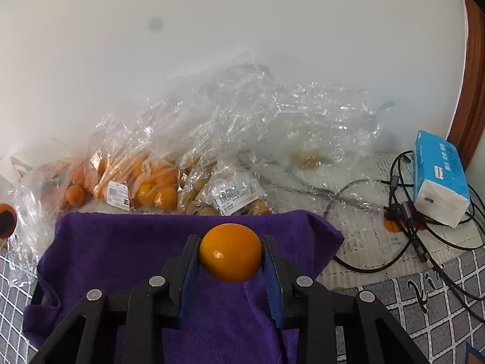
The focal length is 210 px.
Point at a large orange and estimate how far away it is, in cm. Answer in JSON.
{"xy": [230, 250], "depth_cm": 10.0}
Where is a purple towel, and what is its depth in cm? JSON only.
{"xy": [229, 351], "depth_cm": 14.6}
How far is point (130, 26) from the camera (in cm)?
21.5
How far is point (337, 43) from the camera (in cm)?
21.1
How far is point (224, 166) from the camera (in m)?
0.251
